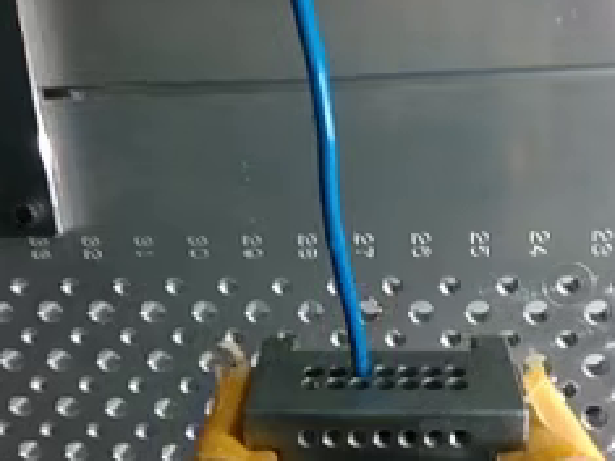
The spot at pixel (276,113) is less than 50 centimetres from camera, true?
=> Yes.
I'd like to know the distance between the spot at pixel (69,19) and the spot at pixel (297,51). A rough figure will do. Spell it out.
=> Eight centimetres.
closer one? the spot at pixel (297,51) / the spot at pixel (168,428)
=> The spot at pixel (297,51).
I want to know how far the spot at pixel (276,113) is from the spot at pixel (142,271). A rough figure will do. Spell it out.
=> Eight centimetres.
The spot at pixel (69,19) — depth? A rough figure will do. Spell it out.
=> Twenty-seven centimetres.
